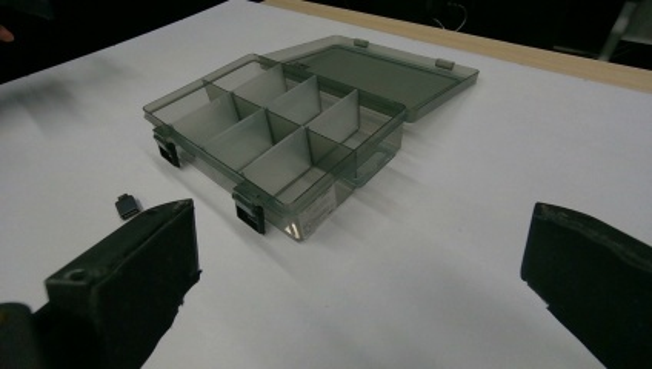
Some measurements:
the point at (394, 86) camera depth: 34.9cm
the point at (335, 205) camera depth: 23.8cm
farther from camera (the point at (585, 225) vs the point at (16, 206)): the point at (16, 206)
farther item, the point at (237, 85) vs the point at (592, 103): the point at (237, 85)
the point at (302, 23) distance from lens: 51.1cm
